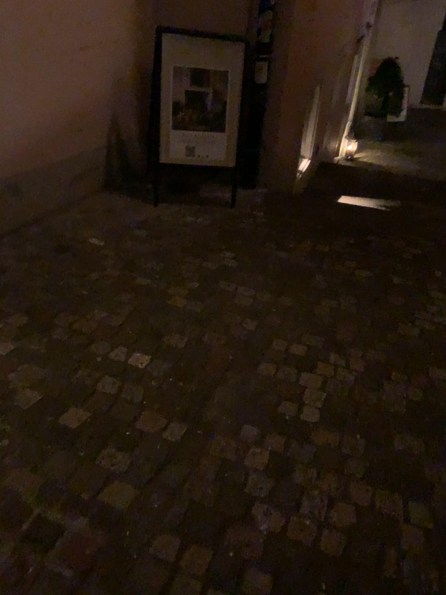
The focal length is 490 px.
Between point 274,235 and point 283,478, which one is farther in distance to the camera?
point 274,235

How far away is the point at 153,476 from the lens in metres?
1.54

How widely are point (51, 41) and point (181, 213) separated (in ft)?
4.30

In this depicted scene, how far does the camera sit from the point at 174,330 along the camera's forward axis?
224cm

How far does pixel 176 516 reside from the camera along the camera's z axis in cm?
142

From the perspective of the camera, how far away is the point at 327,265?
10.00 feet

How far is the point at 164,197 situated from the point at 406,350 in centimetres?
221

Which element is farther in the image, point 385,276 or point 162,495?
point 385,276

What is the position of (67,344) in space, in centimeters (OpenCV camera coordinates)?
(-64, 22, 206)

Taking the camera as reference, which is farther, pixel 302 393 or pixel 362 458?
pixel 302 393

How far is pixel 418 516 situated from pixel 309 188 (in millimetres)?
3395

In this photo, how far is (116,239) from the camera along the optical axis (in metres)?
2.99

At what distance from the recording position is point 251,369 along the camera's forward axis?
6.77 ft

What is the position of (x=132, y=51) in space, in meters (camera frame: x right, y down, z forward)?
(-0.66, -1.75, 3.61)

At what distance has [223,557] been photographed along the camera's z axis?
4.33 feet

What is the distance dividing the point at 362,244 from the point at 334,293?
2.78ft

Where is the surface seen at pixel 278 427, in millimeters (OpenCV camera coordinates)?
(204, 491, 1774)

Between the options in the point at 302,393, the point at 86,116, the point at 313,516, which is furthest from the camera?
the point at 86,116

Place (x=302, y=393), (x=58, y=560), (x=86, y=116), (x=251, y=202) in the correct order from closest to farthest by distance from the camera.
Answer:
(x=58, y=560)
(x=302, y=393)
(x=86, y=116)
(x=251, y=202)

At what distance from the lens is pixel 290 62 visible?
12.5ft

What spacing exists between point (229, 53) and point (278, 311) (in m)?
1.96

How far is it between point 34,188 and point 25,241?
35cm

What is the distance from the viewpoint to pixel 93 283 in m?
2.51
